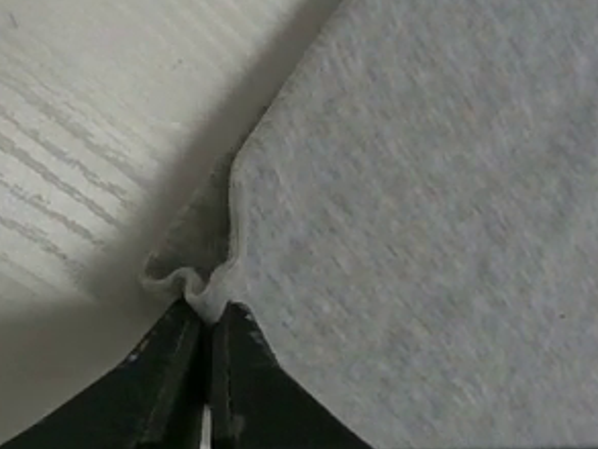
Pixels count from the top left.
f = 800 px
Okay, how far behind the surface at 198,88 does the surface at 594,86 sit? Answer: The surface at 594,86 is 8.3 cm farther back.
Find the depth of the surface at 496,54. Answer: I'd say 21.2 cm.
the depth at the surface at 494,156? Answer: Close to 21.5 cm.
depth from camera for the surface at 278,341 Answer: I'd estimate 17.1 cm.
